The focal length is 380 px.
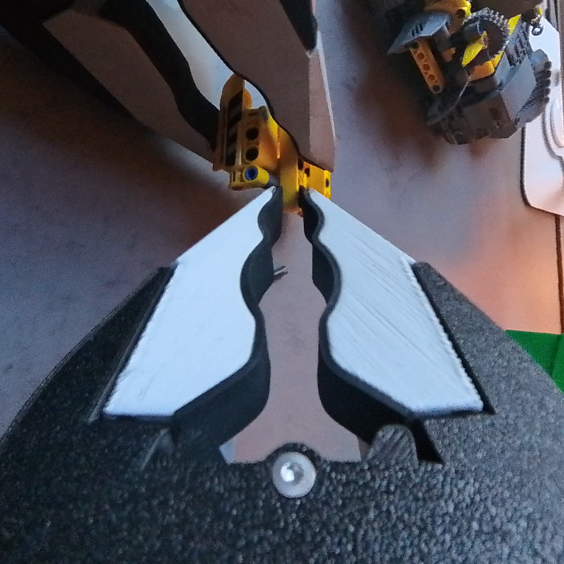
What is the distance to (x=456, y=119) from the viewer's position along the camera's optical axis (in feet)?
0.849

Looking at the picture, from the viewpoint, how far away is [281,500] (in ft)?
0.176

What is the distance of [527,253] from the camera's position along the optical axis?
1.385 ft

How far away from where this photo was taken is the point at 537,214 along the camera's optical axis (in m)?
0.434

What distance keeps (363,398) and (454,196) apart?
0.976 ft

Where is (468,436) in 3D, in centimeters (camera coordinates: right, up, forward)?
(3.0, -2.4, 6.3)

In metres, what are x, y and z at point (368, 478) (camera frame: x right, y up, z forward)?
(0.012, -0.026, 0.055)

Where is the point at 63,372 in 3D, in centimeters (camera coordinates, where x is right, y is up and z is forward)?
(-3.9, -1.6, 7.4)

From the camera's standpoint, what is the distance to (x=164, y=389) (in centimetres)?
7.1

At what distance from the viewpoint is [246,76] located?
0.381ft

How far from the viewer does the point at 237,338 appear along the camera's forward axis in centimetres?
7.9

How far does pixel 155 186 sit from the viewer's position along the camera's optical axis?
165mm

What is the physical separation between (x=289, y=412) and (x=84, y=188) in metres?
0.156

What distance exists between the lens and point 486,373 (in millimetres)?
72
